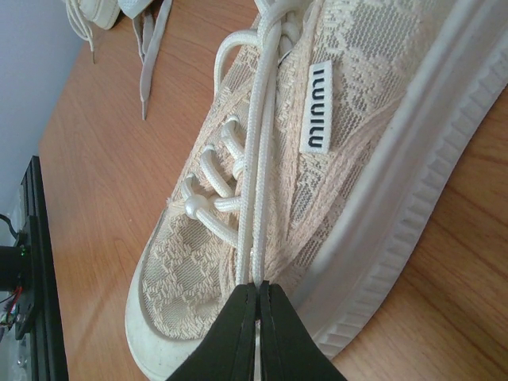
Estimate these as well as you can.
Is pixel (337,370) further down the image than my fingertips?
yes
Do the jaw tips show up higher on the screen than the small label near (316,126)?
no
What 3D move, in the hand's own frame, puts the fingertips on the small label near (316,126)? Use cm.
right by 1.6, up by 5.0, forward by 1.5
